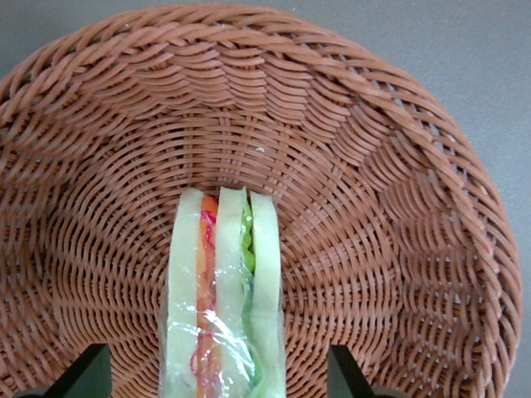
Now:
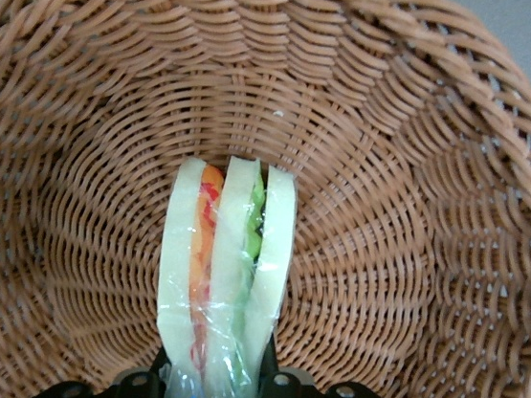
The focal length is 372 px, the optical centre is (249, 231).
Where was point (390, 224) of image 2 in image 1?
[360, 242]
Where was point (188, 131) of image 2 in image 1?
[181, 166]
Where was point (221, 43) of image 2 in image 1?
[209, 92]
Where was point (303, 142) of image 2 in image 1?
[282, 173]
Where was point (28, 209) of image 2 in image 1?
[37, 236]
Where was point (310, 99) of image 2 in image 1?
[287, 136]
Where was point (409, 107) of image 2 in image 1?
[369, 145]
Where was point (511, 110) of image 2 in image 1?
[449, 150]
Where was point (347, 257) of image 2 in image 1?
[324, 273]
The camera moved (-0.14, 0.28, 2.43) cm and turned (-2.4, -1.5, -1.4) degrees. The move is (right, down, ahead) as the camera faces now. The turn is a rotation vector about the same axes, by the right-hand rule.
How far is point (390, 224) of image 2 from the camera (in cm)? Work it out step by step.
Match in image 1: (360, 242)
Lens distortion: small
Corrected for the turn = (360, 242) rotated by (2.4, 1.5, 1.4) degrees = (371, 229)
Disparity in x = 371 - 390 = -19 px
Pixels from centre = 371 - 249 = 122 px
Depth = (focal length · move right - pixels from centre · move ahead) / disparity = (372 · (-0.14) - 122 · 2.43) / (-19) = (-52.08 - 296.46) / (-19) = -348.54 / (-19) = 18.3 cm
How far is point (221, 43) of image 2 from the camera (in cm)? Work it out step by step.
Match in image 1: (209, 92)
Lens distortion: small
Corrected for the turn = (209, 92) rotated by (2.4, 1.5, 1.4) degrees = (222, 73)
Disparity in y = 73 - 43 = 30 px
Pixels from centre = 73 - 231 = -158 px
Depth = (focal length · move down - pixels from centre · move ahead) / disparity = (372 · 0.28 - (-158) · 2.43) / 30 = (104.16 - (-383.94)) / 30 = 488.1 / 30 = 16.3 cm
